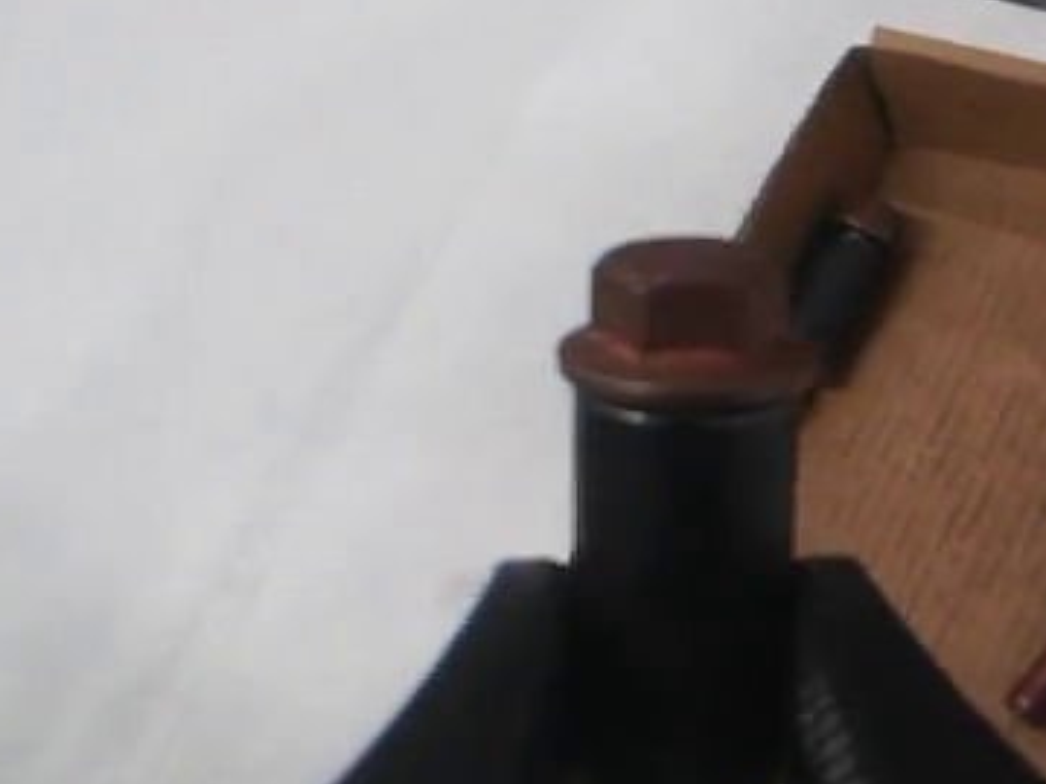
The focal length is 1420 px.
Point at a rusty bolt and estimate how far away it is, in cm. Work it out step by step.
Location: (689, 313)
Edge pixels: (587, 323), (788, 323)
Span in the image = 788 - 587 = 201 px
True span ~ 1.6 cm
Depth = focal length * true span / span in the image = 1420 * 1.6 / 201 = 11.3 cm
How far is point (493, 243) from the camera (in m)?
0.391
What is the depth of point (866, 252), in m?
0.330
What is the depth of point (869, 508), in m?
0.323
